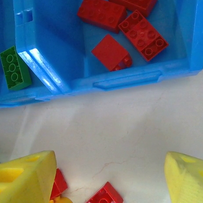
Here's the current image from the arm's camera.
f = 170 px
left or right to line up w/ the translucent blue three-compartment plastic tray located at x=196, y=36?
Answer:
right
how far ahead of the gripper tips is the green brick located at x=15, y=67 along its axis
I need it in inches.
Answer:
7.5
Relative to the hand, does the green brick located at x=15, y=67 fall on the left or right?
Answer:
left
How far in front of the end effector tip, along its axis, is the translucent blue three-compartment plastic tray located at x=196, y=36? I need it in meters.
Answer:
0.074
